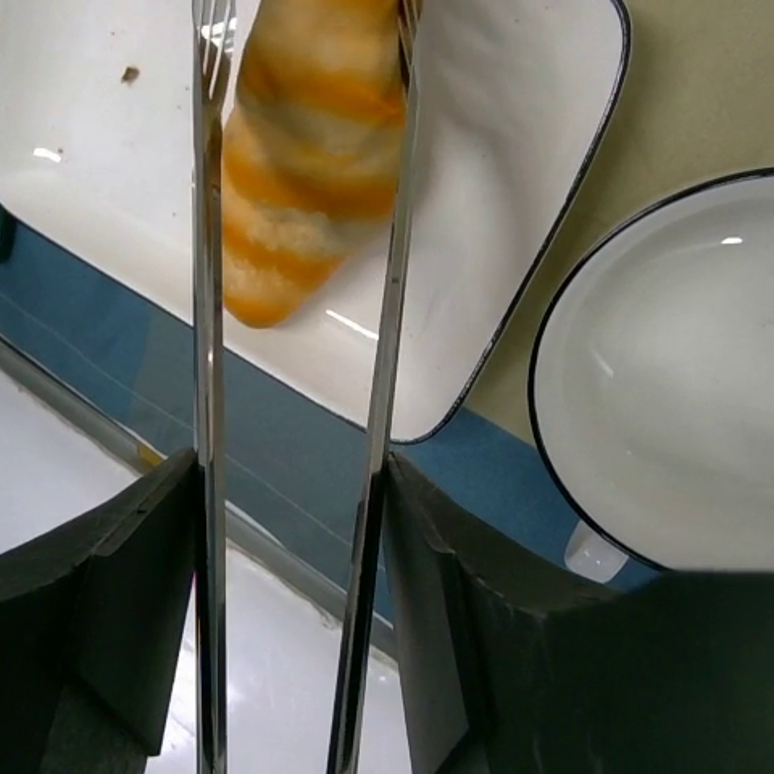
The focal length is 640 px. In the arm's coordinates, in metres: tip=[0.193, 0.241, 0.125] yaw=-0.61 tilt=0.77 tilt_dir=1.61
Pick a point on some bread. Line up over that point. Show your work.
Bread: at (307, 163)
Going straight down, the gripper lands at: (435, 372)
Offset right in the picture ≈ -0.033 m
Offset up in the picture ≈ 0.070 m
Picture right, in the arm's axes = (cos(yaw), sin(yaw)) = (cos(-0.61), sin(-0.61)) = (0.820, -0.573)
Picture up, in the arm's axes = (-sin(yaw), cos(yaw)) = (0.573, 0.820)
Move = offset right * picture right + offset up * picture up = -0.033 * (0.820, -0.573) + 0.070 * (0.573, 0.820) = (0.013, 0.076) m
Goal = tip + move = (0.193, 0.241) + (0.013, 0.076) = (0.206, 0.317) m
Length of the move = sqrt(0.013^2 + 0.076^2) = 0.077 m
Already lined up (within 0.02 m)? 0.077 >= 0.02, so no
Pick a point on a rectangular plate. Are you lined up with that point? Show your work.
Rectangular plate: at (91, 147)
Going straight down, the gripper lands at: (435, 372)
Offset right in the picture ≈ -0.171 m
Offset up in the picture ≈ 0.083 m
Picture right, in the arm's axes = (cos(yaw), sin(yaw)) = (cos(-0.61), sin(-0.61)) = (0.820, -0.573)
Picture up, in the arm's axes = (-sin(yaw), cos(yaw)) = (0.573, 0.820)
Move = offset right * picture right + offset up * picture up = -0.171 * (0.820, -0.573) + 0.083 * (0.573, 0.820) = (-0.093, 0.166) m
Goal = tip + move = (0.193, 0.241) + (-0.093, 0.166) = (0.100, 0.407) m
Length of the move = sqrt((-0.093)^2 + 0.166^2) = 0.190 m
Lined up (within 0.02 m)? 0.190 >= 0.02, so no
